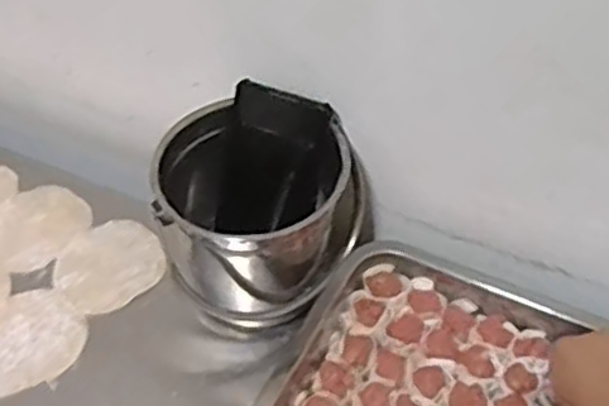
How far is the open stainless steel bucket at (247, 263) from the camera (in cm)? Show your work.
Opposite edges: (232, 98), (232, 326)
Real size ~ 17.2 cm
Size in pixels = 326 - 98 = 228 px
Focal length ~ 790 px
Depth = focal length * real size / size in pixels = 790 * 17.2 / 228 = 59.6 cm
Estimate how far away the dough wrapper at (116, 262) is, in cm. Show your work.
Opposite edges: (64, 296), (156, 235)
Real size ~ 9.0 cm
Size in pixels = sqrt((156 - 64)**2 + (296 - 235)**2) = 110 px
Depth = focal length * real size / size in pixels = 790 * 9.0 / 110 = 64.6 cm
